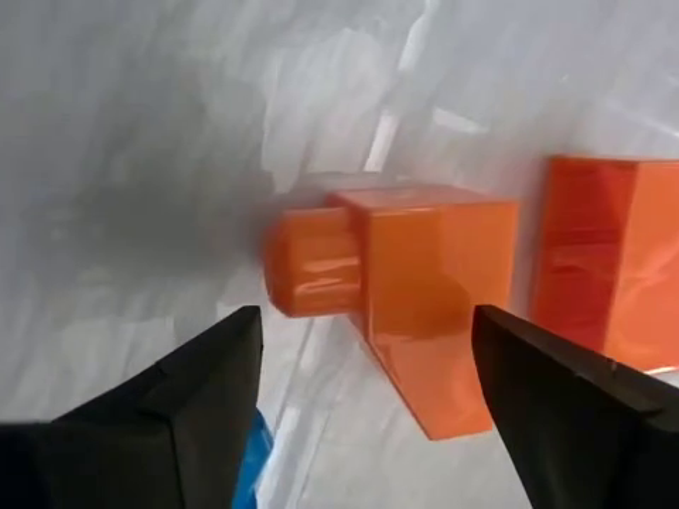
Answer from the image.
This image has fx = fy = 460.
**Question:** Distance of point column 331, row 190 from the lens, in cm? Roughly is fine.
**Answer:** Close to 13 cm.

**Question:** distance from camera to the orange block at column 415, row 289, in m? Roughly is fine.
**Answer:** I'd say 0.11 m.

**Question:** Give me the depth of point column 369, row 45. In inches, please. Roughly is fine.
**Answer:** That's 5 in.

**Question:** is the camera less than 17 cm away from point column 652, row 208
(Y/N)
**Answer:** Y

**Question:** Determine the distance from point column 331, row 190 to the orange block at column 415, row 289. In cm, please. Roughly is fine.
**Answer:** My estimate is 4 cm.

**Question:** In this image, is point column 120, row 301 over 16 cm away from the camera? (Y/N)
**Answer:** N

